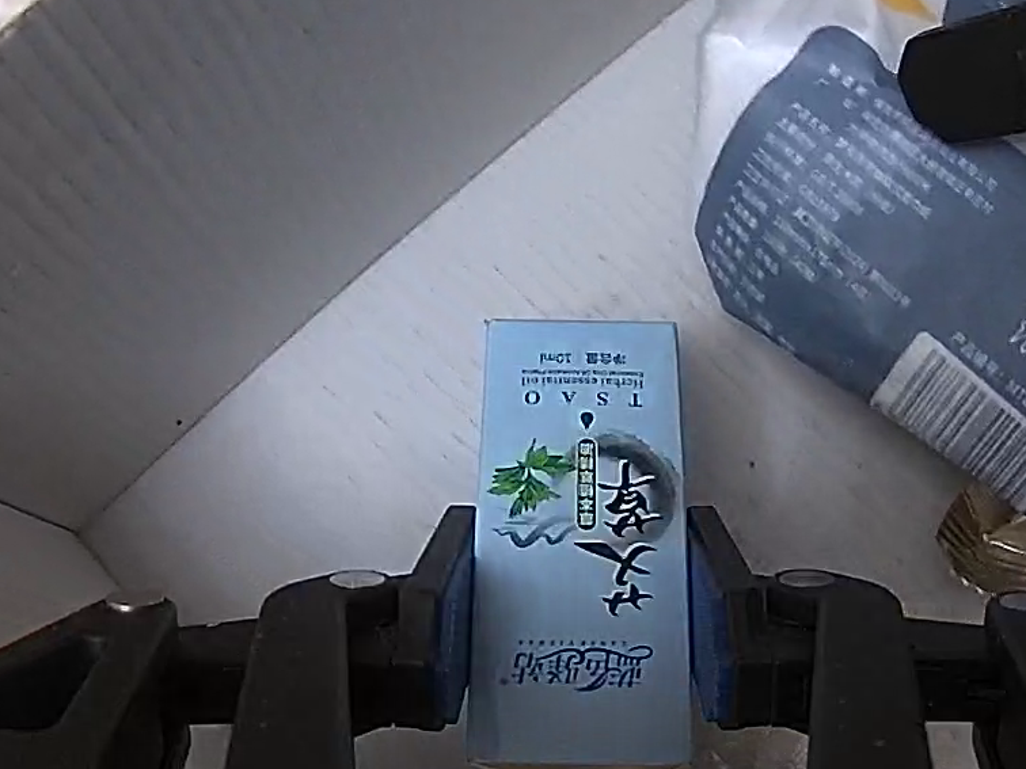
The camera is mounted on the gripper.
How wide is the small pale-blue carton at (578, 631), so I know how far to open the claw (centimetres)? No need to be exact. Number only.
3

